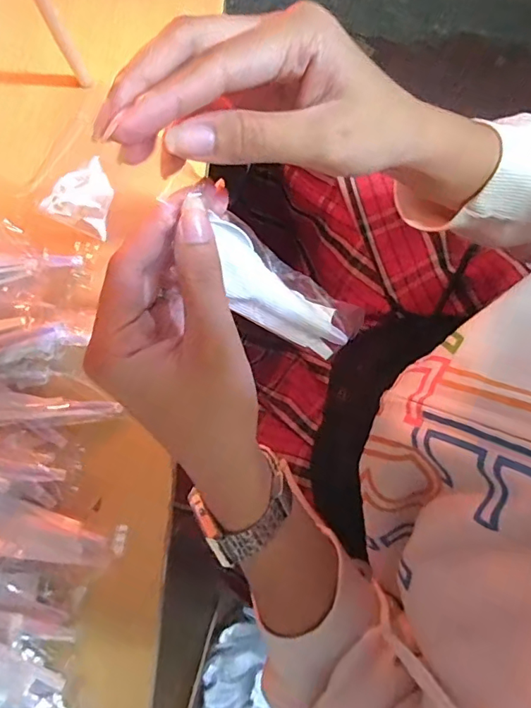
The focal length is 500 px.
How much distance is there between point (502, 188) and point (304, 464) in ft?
0.995

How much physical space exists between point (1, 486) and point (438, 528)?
0.288m

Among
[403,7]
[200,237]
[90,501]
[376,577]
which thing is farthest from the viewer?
[403,7]

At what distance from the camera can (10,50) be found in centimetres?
43.4

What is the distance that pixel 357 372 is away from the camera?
16.55 inches

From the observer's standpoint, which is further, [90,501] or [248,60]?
[90,501]

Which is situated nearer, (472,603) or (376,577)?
(472,603)

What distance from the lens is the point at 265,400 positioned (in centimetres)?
53.9

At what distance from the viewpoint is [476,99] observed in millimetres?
1008

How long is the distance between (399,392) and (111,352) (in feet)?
0.536

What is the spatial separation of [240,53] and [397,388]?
0.650 feet

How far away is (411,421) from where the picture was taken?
266 millimetres

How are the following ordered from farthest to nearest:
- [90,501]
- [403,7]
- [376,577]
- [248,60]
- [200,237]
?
[403,7] > [90,501] > [376,577] > [200,237] > [248,60]

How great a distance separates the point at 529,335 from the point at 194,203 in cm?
17.8

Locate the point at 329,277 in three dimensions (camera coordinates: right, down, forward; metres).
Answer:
(0.073, -0.091, 0.548)

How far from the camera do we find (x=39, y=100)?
43.4 centimetres

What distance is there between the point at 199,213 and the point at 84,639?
13.57 inches

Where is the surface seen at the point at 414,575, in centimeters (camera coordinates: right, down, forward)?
(7.8, 11.0, 27.2)

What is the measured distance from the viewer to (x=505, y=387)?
0.235 m

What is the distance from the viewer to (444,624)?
9.90 inches

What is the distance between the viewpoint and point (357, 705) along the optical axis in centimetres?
29.0

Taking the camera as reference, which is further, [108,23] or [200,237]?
[108,23]

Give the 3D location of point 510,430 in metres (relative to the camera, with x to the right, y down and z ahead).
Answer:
(0.106, 0.031, 0.219)
